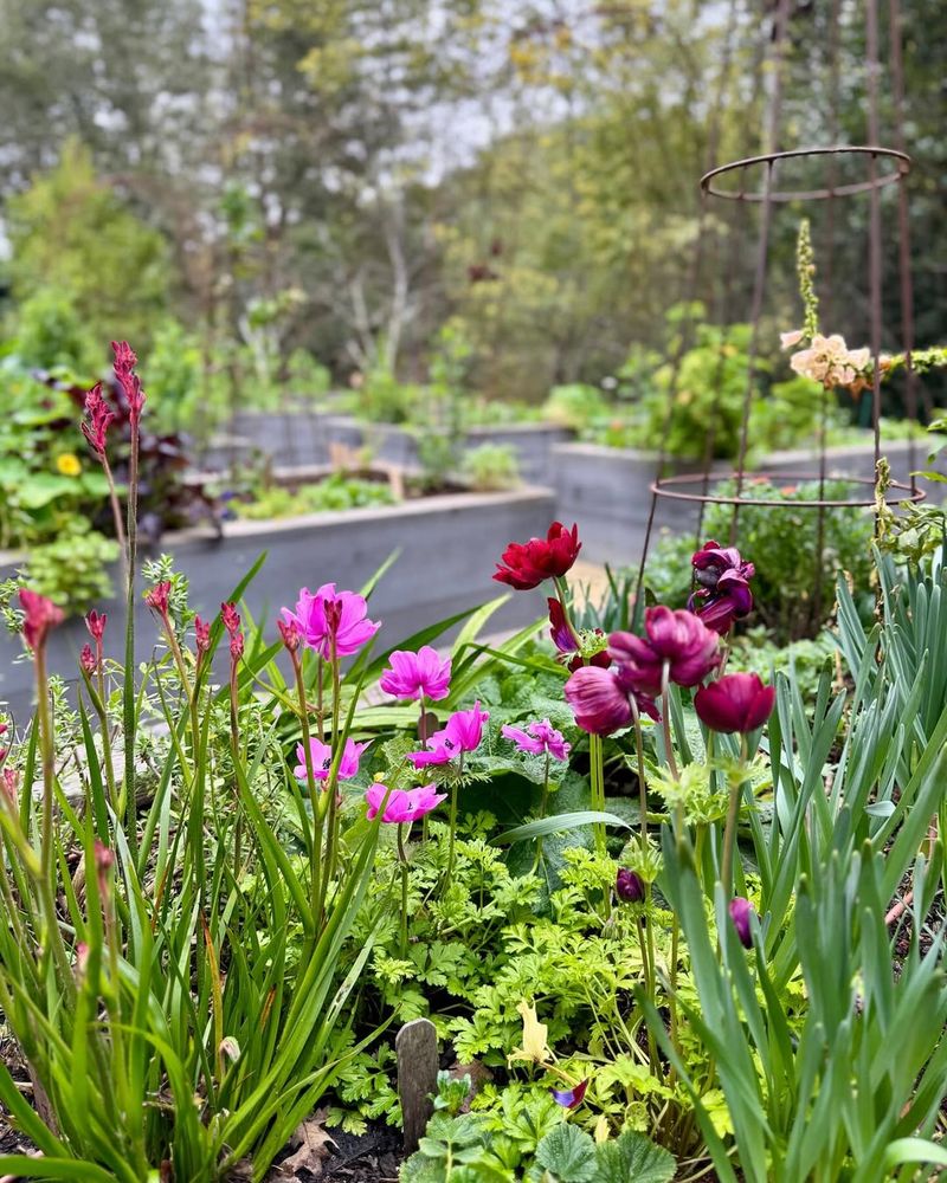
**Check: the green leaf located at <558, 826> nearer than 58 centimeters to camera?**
No.

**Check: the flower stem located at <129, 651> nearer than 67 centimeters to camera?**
No.

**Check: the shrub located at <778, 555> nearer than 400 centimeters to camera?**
Yes.

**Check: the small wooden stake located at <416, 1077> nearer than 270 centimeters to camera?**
Yes.

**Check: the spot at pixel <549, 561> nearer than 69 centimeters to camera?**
No.

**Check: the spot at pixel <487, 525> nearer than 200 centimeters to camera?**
No.

